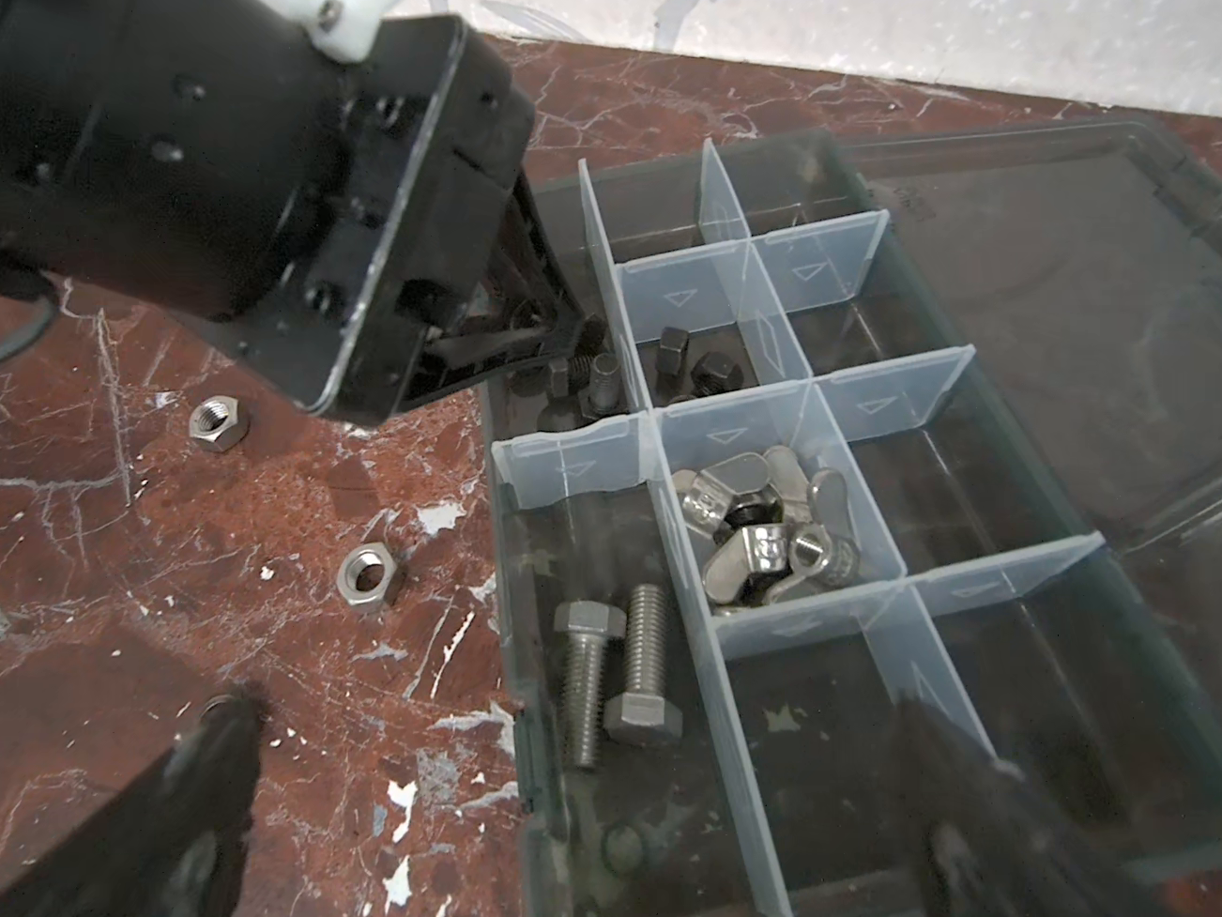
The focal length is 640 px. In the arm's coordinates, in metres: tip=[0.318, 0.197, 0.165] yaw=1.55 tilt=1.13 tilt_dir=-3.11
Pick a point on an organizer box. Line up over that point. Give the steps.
Organizer box: at (511, 611)
Spot straight below the gripper: (612, 824)
Offset right in the picture ≈ -0.028 m
Offset up in the picture ≈ 0.054 m
Picture right, in the arm's axes = (cos(yaw), sin(yaw)) = (cos(1.55), sin(1.55)) = (0.021, 1.000)
Picture up, in the arm's axes = (-sin(yaw), cos(yaw)) = (-1.000, 0.021)
Move = offset right × picture right + offset up × picture up = -0.028 × (0.021, 1.000) + 0.054 × (-1.000, 0.021) = (-0.055, -0.027) m
Goal = tip + move = (0.318, 0.197) + (-0.055, -0.027) = (0.263, 0.170) m
Length of the move = √((-0.055)² + (-0.027)²) = 0.061 m
Lined up before the move (within 0.02 m)? 0.061 ≥ 0.02, so no
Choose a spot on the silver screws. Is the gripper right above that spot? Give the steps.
Silver screws: at (647, 664)
Spot straight below the gripper: (612, 824)
Offset right in the picture ≈ 0.016 m
Offset up in the picture ≈ 0.043 m
Picture right, in the arm's axes = (cos(yaw), sin(yaw)) = (cos(1.55), sin(1.55)) = (0.021, 1.000)
Picture up, in the arm's axes = (-sin(yaw), cos(yaw)) = (-1.000, 0.021)
Move = offset right × picture right + offset up × picture up = 0.016 × (0.021, 1.000) + 0.043 × (-1.000, 0.021) = (-0.043, 0.017) m
Goal = tip + move = (0.318, 0.197) + (-0.043, 0.017) = (0.275, 0.214) m
Length of the move = √((-0.043)² + 0.017²) = 0.046 m
Lined up (within 0.02 m)? 0.046 ≥ 0.02, so no
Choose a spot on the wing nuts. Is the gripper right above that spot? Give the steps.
Wing nuts: at (760, 531)
Spot straight below the gripper: (612, 824)
Offset right in the picture ≈ 0.061 m
Offset up in the picture ≈ 0.081 m
Picture right, in the arm's axes = (cos(yaw), sin(yaw)) = (cos(1.55), sin(1.55)) = (0.021, 1.000)
Picture up, in the arm's axes = (-sin(yaw), cos(yaw)) = (-1.000, 0.021)
Move = offset right × picture right + offset up × picture up = 0.061 × (0.021, 1.000) + 0.081 × (-1.000, 0.021) = (-0.080, 0.063) m
Goal = tip + move = (0.318, 0.197) + (-0.080, 0.063) = (0.238, 0.260) m
Length of the move = √((-0.080)² + 0.063²) = 0.102 m
Lined up (within 0.02 m)? 0.102 ≥ 0.02, so no
